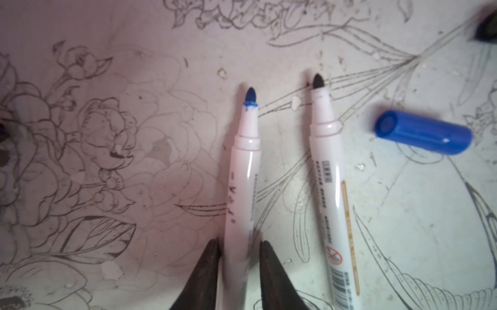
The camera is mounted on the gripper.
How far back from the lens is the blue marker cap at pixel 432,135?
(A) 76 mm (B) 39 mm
A
